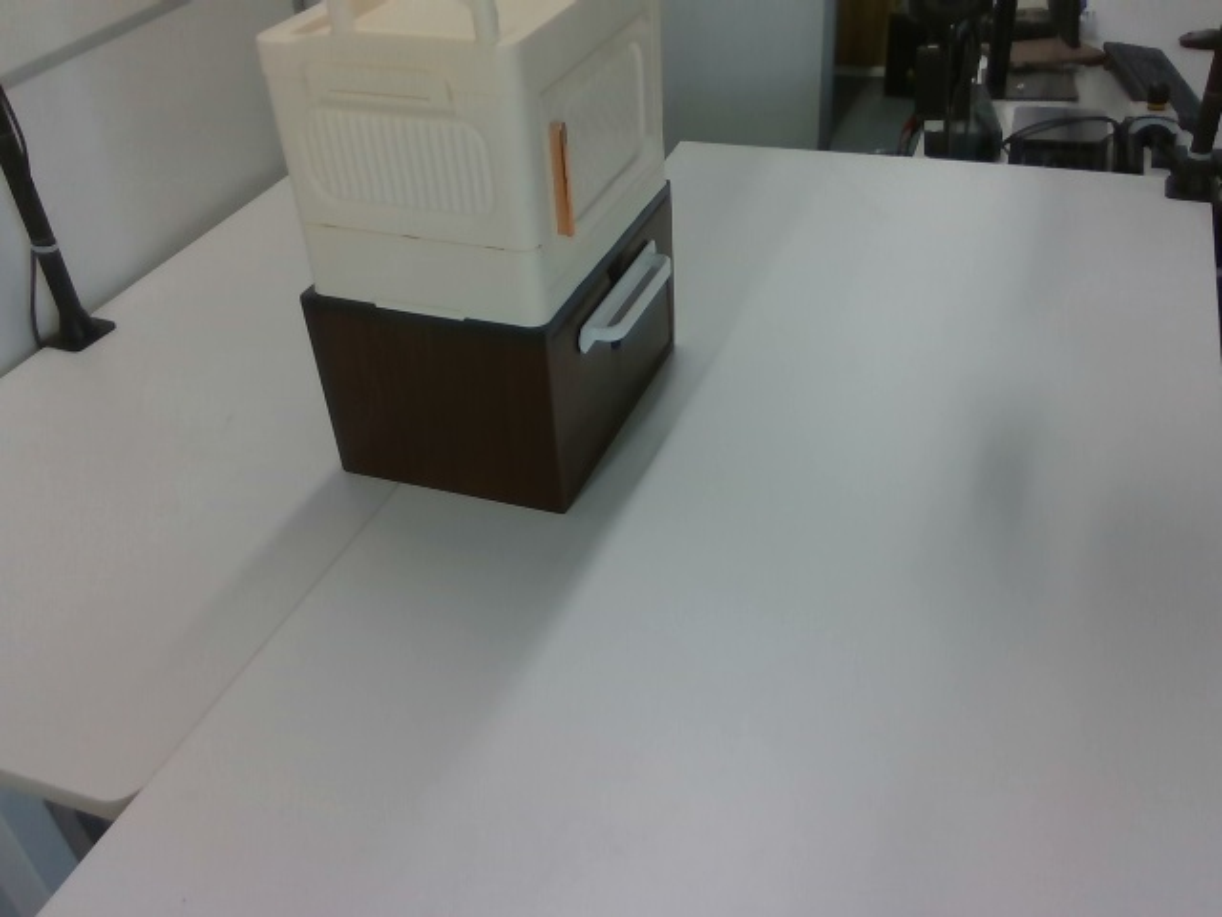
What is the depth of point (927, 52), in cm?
100.7
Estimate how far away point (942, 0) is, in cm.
100.7
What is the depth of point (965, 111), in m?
1.134
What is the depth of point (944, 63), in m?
1.006
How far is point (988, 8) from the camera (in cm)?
101.6
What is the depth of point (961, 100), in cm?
112.9
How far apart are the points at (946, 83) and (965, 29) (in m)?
0.079
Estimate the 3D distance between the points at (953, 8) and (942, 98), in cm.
7.5
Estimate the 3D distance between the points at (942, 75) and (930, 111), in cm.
3.3
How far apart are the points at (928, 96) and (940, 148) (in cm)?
4.8
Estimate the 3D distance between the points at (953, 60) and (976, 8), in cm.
4.6
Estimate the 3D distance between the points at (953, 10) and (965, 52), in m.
0.042
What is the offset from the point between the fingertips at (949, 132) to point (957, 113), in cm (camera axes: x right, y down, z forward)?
1.6, -2.7, 3.0
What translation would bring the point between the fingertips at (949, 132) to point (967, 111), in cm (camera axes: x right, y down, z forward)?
2.4, -2.7, 2.5
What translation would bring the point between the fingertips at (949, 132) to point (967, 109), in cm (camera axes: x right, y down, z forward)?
2.4, -2.9, 2.4
